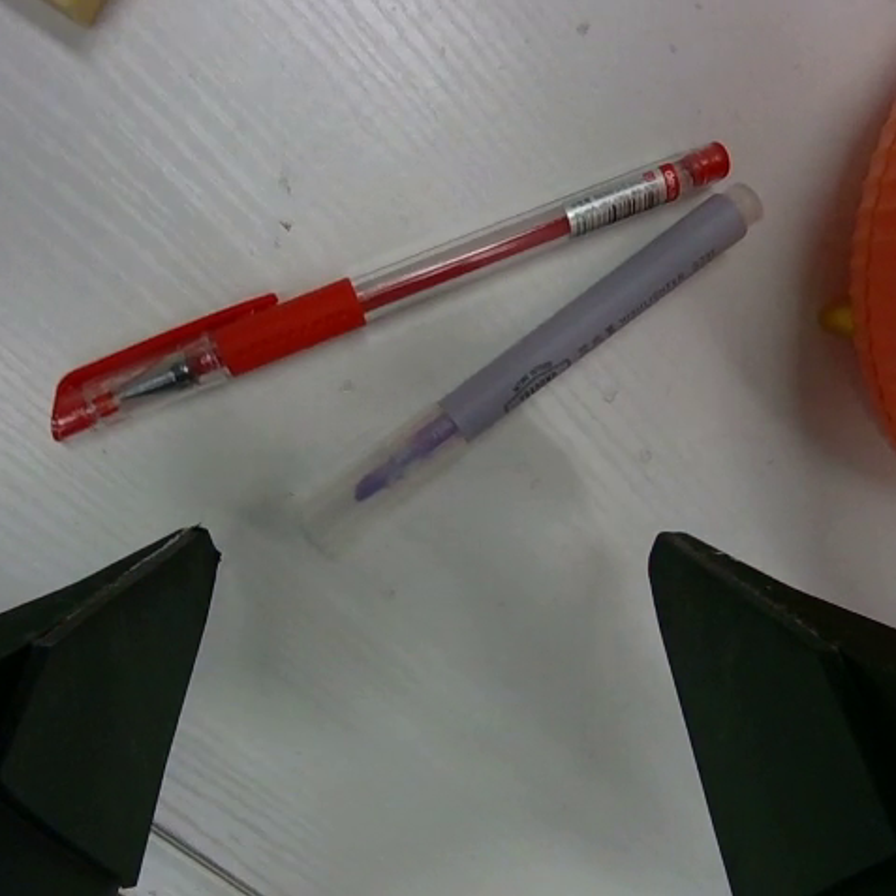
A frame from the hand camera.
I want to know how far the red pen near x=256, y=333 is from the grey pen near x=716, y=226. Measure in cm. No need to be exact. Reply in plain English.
Measured point to point, the red pen near x=256, y=333 and the grey pen near x=716, y=226 are 10 cm apart.

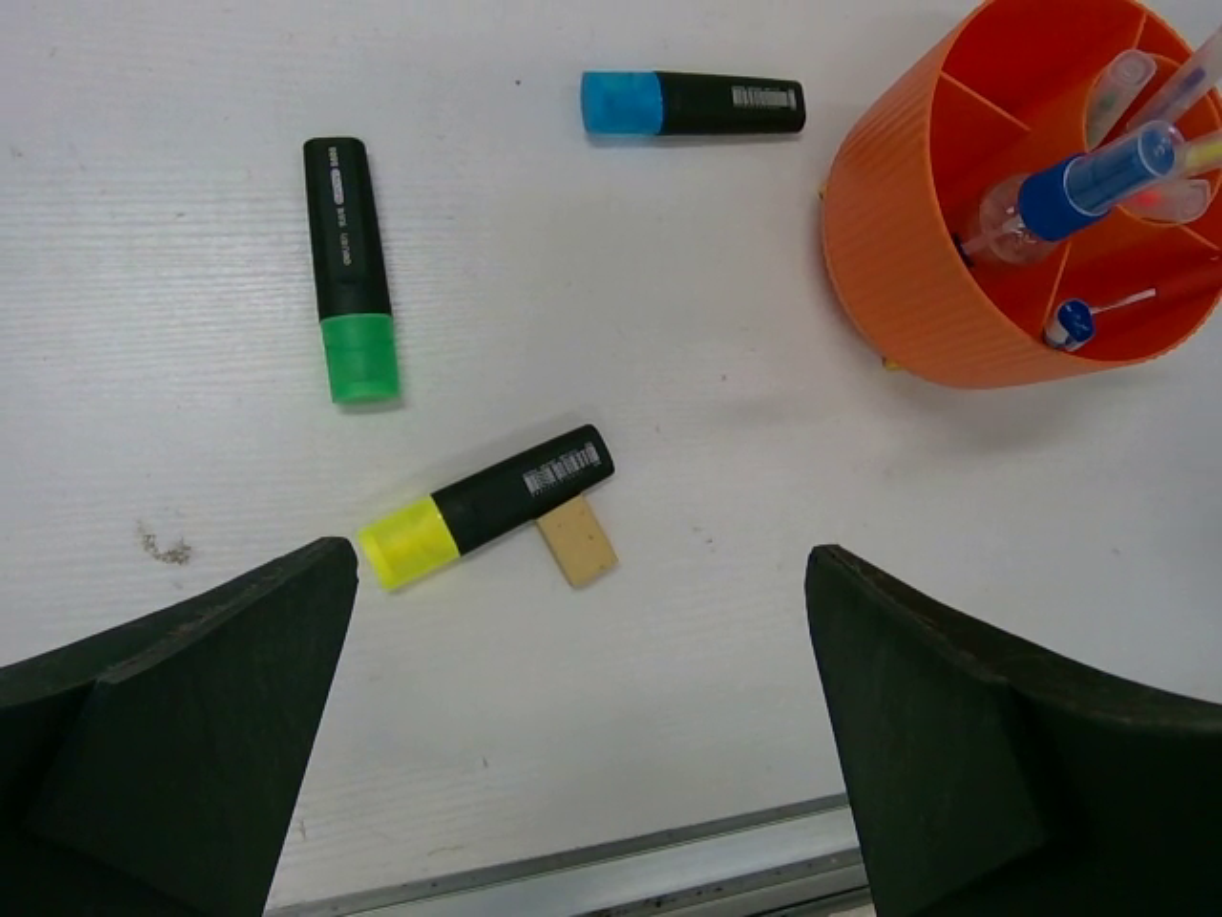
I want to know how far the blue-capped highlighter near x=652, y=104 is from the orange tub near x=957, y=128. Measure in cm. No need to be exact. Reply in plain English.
Measured point to point, the blue-capped highlighter near x=652, y=104 and the orange tub near x=957, y=128 are 12 cm apart.

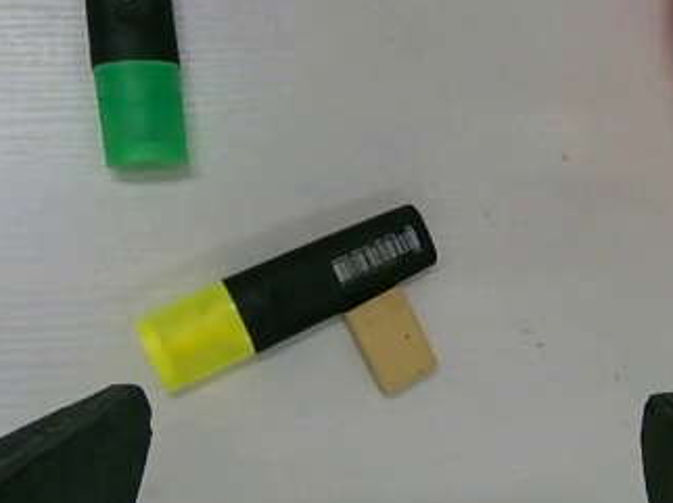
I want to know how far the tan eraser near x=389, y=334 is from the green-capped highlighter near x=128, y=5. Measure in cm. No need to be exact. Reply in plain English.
Measured point to point, the tan eraser near x=389, y=334 and the green-capped highlighter near x=128, y=5 are 14 cm apart.

